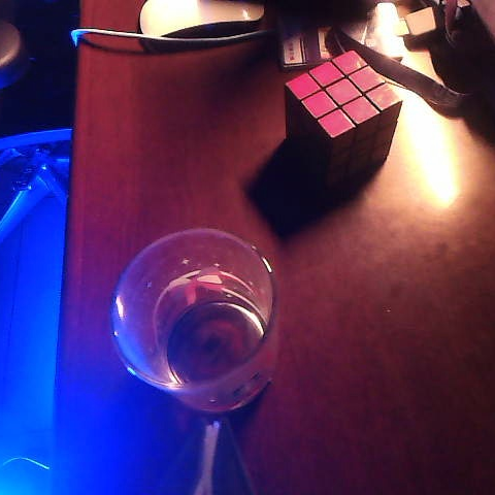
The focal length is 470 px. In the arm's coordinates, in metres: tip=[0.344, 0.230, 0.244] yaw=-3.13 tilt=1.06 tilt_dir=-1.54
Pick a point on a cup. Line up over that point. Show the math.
Cup: at (194, 308)
Going straight down, the gripper lands at: (256, 482)
Offset right in the image ~ -0.040 m
Offset up in the image ~ 0.095 m
Image right, in the arm's axes = (cos(yaw), sin(yaw)) = (cos(-3.13), sin(-3.13)) = (-1.000, -0.012)
Image up, in the arm's axes = (-sin(yaw), cos(yaw)) = (0.012, -1.000)
Move = offset right * image right + offset up * image up = -0.040 * (-1.000, -0.012) + 0.095 * (0.012, -1.000) = (0.041, -0.095) m
New position = tip + move = (0.344, 0.230) + (0.041, -0.095) = (0.385, 0.135) m
Length of the move = sqrt(0.041**2 + (-0.095)**2) = 0.103 m
Already lined up (within 0.02 m)? 0.103 >= 0.02, so no
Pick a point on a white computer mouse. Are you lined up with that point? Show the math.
White computer mouse: at (164, 18)
Going straight down, the gripper lands at: (256, 482)
Offset right in the image ~ -0.090 m
Offset up in the image ~ 0.372 m
Image right, in the arm's axes = (cos(yaw), sin(yaw)) = (cos(-3.13), sin(-3.13)) = (-1.000, -0.012)
Image up, in the arm's axes = (-sin(yaw), cos(yaw)) = (0.012, -1.000)
Move = offset right * image right + offset up * image up = -0.090 * (-1.000, -0.012) + 0.372 * (0.012, -1.000) = (0.094, -0.371) m
New position = tip + move = (0.344, 0.230) + (0.094, -0.371) = (0.438, -0.141) m
Length of the move = sqrt(0.094**2 + (-0.371)**2) = 0.383 m
Lined up (within 0.02 m)? 0.383 >= 0.02, so no
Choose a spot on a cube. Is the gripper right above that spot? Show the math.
Cube: at (340, 107)
Going straight down, the gripper lands at: (256, 482)
Offset right in the image ~ 0.055 m
Offset up in the image ~ 0.217 m
Image right, in the arm's axes = (cos(yaw), sin(yaw)) = (cos(-3.13), sin(-3.13)) = (-1.000, -0.012)
Image up, in the arm's axes = (-sin(yaw), cos(yaw)) = (0.012, -1.000)
Move = offset right * image right + offset up * image up = 0.055 * (-1.000, -0.012) + 0.217 * (0.012, -1.000) = (-0.052, -0.218) m
New position = tip + move = (0.344, 0.230) + (-0.052, -0.218) = (0.292, 0.012) m
Length of the move = sqrt((-0.052)**2 + (-0.218)**2) = 0.224 m
Lined up (within 0.02 m)? 0.224 >= 0.02, so no
